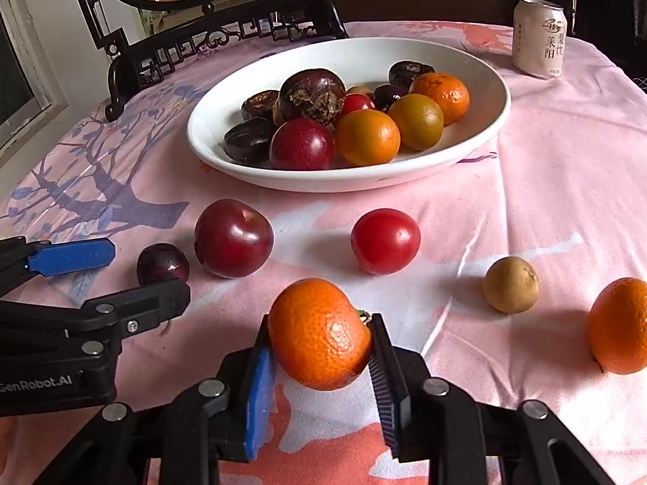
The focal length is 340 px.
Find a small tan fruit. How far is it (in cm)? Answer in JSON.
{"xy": [509, 280], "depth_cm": 12.3}
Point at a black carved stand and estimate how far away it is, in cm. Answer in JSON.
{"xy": [300, 15], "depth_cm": 42.8}
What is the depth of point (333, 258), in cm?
17.2
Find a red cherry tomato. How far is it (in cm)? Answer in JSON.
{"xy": [385, 239], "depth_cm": 14.5}
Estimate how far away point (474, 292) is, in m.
0.143
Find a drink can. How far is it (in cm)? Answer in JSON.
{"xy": [540, 22], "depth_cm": 24.5}
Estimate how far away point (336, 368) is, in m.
0.094
